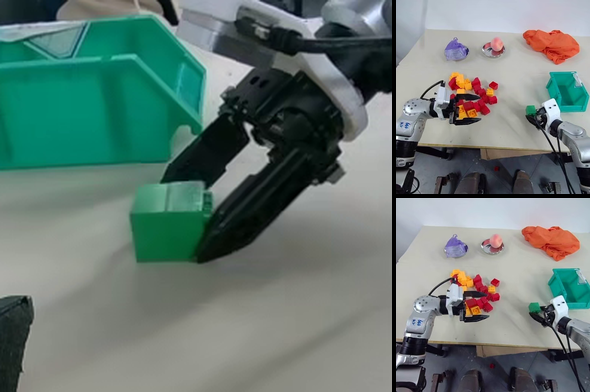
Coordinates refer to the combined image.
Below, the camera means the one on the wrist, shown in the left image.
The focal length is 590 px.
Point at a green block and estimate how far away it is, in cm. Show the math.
Position in the image: (166, 220)
Opposite edges: (172, 183), (172, 261)
Apparent span = 261 - 183 = 78 px
Actual span ≈ 4.3 cm
Depth = focal length * actual span / apparent span = 590 * 4.3 / 78 = 32.5 cm
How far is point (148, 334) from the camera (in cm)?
27.2
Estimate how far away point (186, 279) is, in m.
0.30
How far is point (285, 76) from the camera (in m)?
0.31
